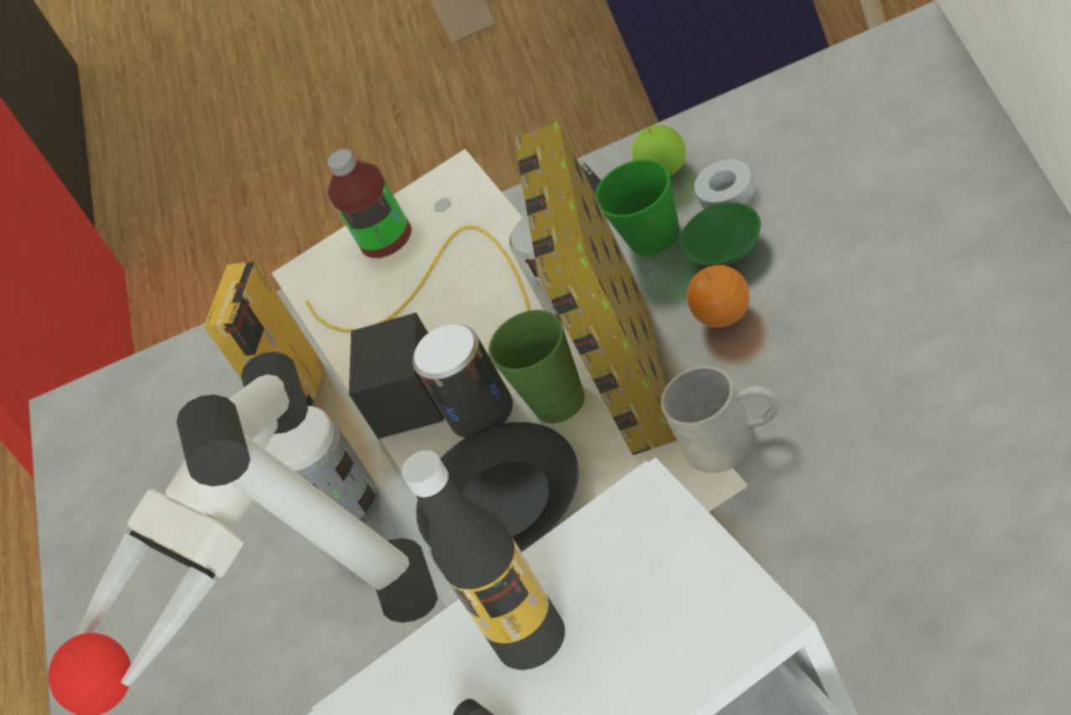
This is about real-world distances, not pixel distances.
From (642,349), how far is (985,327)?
34.2cm

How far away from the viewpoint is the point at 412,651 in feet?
5.88

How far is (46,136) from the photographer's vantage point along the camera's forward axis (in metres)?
4.14

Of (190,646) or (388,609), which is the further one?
(190,646)

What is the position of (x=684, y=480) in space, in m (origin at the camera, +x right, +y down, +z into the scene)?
(0.148, 0.123, 2.179)

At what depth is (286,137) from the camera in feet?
13.73

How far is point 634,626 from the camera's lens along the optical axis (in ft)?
5.67

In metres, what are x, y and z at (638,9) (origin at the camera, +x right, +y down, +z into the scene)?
(0.165, -0.555, 3.480)

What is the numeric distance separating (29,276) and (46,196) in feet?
1.04

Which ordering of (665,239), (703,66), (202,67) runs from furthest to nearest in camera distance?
(202,67) → (703,66) → (665,239)

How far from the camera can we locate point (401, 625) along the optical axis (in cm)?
218.8

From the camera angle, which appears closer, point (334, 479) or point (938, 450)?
point (938, 450)

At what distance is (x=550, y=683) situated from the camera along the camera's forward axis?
172.1 centimetres

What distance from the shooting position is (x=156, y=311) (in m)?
3.98

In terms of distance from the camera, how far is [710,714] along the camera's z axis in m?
1.67

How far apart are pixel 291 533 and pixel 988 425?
744mm

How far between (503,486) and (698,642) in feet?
1.93
